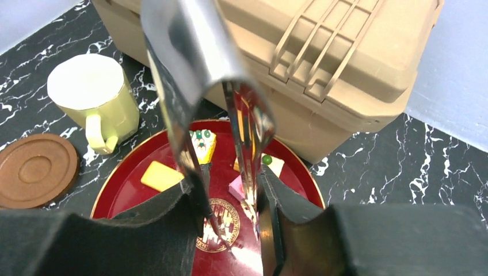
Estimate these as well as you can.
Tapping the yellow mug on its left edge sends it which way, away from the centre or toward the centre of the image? toward the centre
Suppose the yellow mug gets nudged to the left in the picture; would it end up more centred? no
